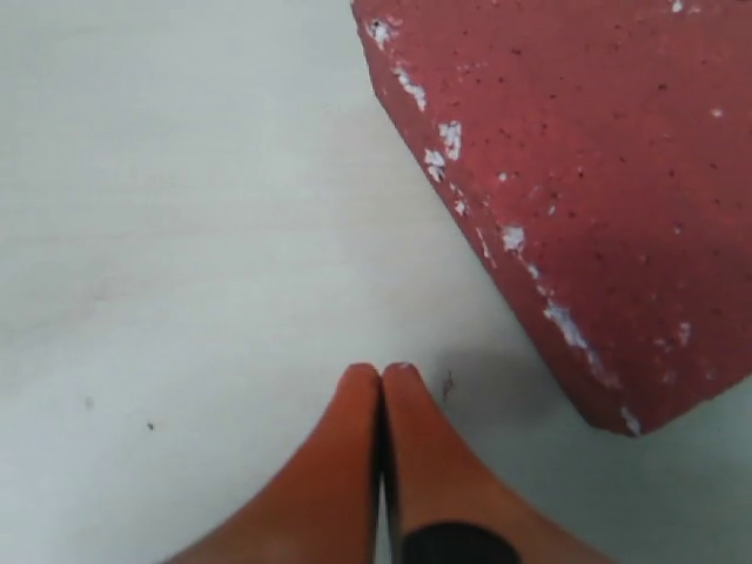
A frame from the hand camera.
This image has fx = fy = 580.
Is the tilted brick at [588, 176] still farther away than 33 mm along the line the tool tip is pointing? True or false?
False

Does the ray from the fingers go within 26 mm of the tilted brick at [588, 176]? True or false?
False

